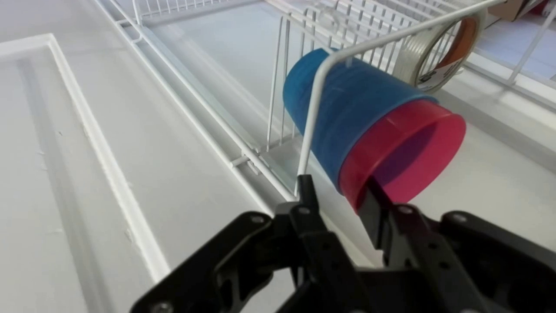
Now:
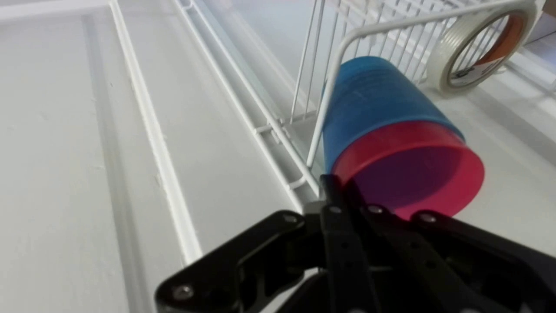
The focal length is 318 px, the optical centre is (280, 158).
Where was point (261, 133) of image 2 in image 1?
[238, 165]
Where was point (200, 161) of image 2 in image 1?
[174, 207]
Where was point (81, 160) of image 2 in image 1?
[34, 226]
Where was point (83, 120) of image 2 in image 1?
[30, 178]
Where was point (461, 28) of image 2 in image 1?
[422, 36]
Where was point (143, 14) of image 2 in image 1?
[88, 52]
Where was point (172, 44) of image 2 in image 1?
[125, 81]
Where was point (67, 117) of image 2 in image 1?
[10, 178]
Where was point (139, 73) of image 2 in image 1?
[92, 117]
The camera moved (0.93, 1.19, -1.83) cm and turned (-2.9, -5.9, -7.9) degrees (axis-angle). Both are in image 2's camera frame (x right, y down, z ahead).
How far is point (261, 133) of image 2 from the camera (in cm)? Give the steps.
Same point in image 1: (238, 165)
Lens distortion: small
Without the rotation = (238, 165) rotated by (2.9, 5.9, 7.9) degrees = (271, 145)
Shift in y = 145 - 133 = 12 px
Pixels from centre = 145 - 158 = -13 px
Depth = (focal length × move down - pixels from centre × move ahead) / shift = (318 × 1.19 - (-13) × (-1.83)) / 12 = (378.42 - 23.79) / 12 = 354.63 / 12 = 29.6 cm
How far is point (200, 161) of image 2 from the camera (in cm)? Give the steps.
Same point in image 1: (174, 207)
Lens distortion: small
Without the rotation = (174, 207) rotated by (2.9, 5.9, 7.9) degrees = (205, 177)
Shift in y = 177 - 161 = 16 px
Pixels from centre = 177 - 158 = 19 px
Depth = (focal length × move down - pixels from centre × move ahead) / shift = (318 × 1.19 - 19 × (-1.83)) / 16 = (378.42 - (-34.77)) / 16 = 413.19 / 16 = 25.8 cm
